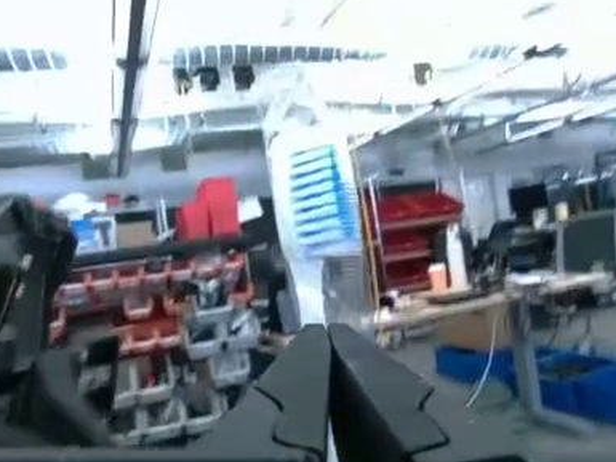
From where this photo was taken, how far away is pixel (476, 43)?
Approx. 4.84 meters
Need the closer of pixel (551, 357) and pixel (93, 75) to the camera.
Pixel (551, 357)
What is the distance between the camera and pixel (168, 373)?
Approx. 2.00 meters
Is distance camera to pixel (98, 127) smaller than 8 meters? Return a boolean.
True
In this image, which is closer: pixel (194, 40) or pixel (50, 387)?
Pixel (50, 387)
